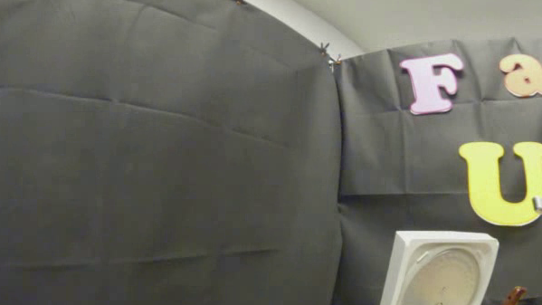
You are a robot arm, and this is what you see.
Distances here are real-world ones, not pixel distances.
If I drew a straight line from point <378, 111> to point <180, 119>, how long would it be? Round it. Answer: Around 37 inches, point to point.
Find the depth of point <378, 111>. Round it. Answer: The camera is 52 inches from point <378, 111>.
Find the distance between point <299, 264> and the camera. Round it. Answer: I'd say 39 inches.
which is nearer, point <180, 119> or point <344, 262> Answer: Looks like point <180, 119>.
